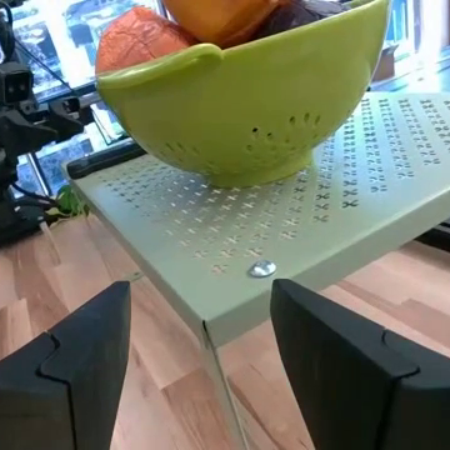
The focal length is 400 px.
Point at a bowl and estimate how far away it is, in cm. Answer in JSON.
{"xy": [263, 93], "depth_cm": 15.6}
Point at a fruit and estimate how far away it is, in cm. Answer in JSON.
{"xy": [198, 19], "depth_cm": 17.2}
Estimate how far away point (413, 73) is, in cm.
401.0
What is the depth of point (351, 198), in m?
0.17
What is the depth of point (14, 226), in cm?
69.2
